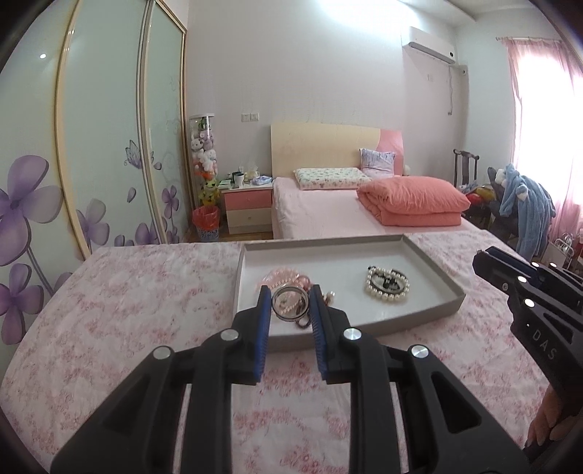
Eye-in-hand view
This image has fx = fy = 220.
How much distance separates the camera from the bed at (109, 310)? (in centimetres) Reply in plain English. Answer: Looking through the camera, the bed at (109, 310) is about 26.8 cm away.
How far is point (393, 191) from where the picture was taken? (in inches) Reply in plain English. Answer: The estimated depth of point (393, 191) from the camera is 47.9 in.
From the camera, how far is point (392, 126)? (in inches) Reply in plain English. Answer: Point (392, 126) appears at a camera distance of 85.7 in.
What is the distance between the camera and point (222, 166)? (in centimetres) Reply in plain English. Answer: The estimated depth of point (222, 166) from the camera is 218.0 cm.
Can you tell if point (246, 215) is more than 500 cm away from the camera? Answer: Nope.
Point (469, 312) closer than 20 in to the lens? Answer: Yep.
